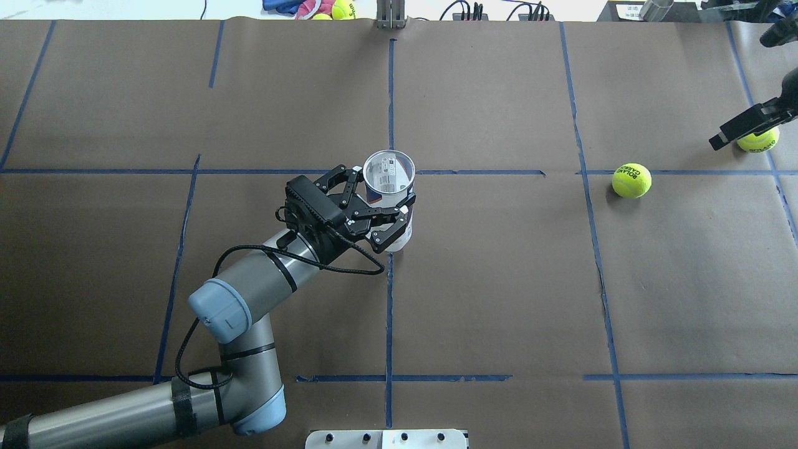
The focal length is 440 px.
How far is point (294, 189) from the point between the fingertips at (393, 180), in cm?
18.5
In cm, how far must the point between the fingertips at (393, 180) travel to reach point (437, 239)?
22.1
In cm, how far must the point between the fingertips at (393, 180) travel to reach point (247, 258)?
24.5
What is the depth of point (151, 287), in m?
0.811
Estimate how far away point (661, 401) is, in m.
0.746
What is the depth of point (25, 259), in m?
0.823
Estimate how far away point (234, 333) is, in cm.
52.0
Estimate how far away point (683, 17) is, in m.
1.079
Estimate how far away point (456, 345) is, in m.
0.778
